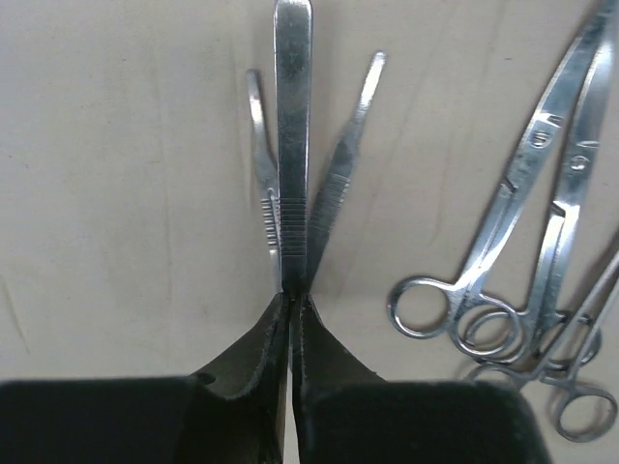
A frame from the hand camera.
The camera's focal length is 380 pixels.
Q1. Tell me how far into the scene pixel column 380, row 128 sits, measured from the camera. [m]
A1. 0.132 m.

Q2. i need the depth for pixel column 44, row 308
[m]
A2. 0.177 m.

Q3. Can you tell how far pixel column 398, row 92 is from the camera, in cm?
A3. 12.7 cm.

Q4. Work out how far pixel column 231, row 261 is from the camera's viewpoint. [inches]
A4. 6.2 in.

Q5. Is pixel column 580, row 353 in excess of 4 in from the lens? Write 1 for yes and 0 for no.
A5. 1

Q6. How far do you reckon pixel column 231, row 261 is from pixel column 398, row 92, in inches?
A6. 3.6 in.

